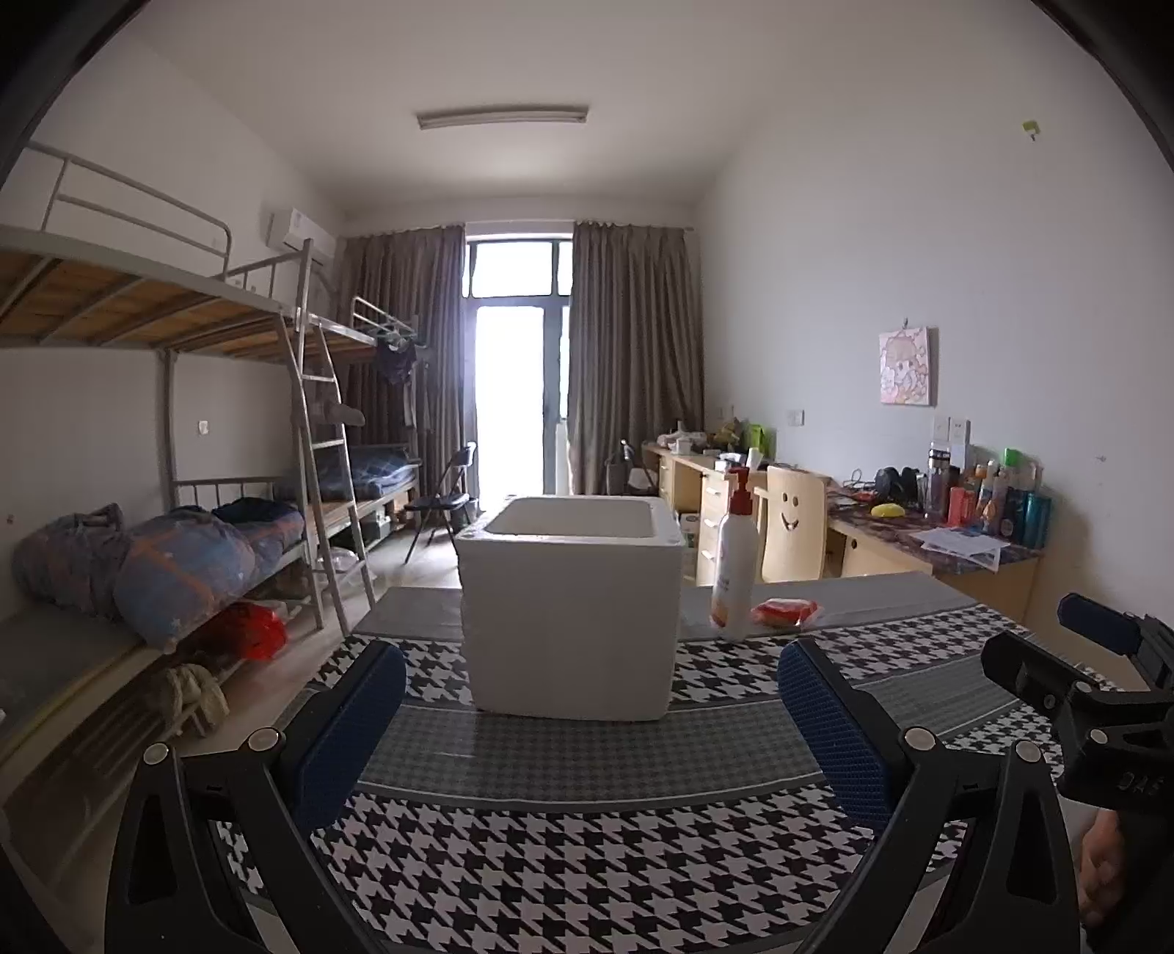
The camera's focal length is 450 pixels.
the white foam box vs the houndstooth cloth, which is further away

the white foam box

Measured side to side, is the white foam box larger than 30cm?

nope

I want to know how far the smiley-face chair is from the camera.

about 131.7cm

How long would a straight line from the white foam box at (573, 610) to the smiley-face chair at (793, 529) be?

about 117.7cm

